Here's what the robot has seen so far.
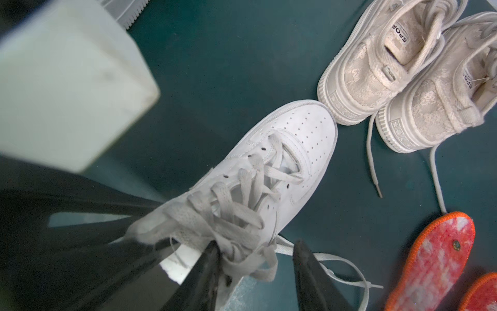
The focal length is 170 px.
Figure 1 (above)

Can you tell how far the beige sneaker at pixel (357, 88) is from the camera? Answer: 19.2 cm
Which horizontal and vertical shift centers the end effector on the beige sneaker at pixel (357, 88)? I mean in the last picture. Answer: 11.6 cm right, 6.2 cm up
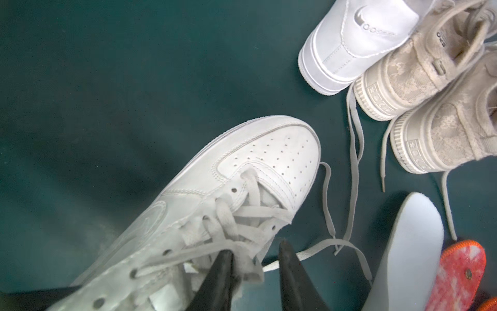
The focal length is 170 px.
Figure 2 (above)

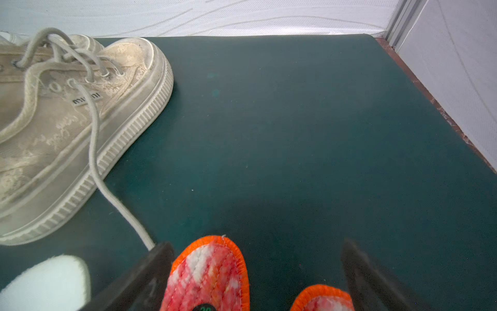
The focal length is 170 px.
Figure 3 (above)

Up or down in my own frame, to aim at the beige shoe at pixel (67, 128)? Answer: up
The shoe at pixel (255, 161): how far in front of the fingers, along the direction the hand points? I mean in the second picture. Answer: 6.3 cm
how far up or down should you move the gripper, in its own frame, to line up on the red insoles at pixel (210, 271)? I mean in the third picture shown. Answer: 4.2 cm down
